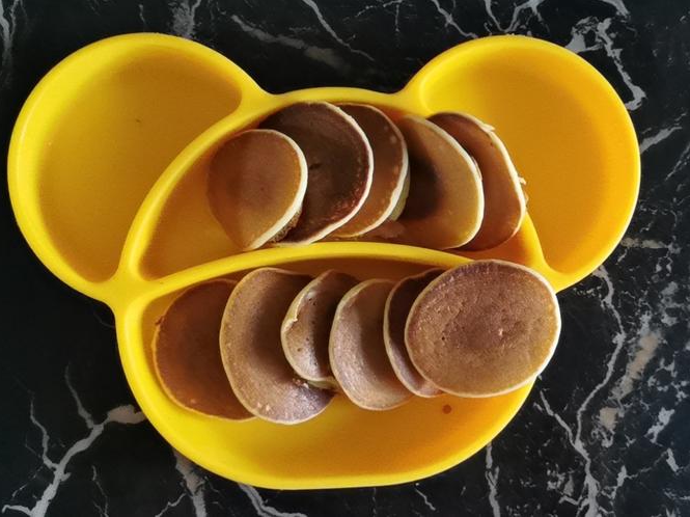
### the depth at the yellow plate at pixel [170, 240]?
roughly 17 inches

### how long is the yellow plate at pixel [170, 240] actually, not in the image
roughly 8 inches

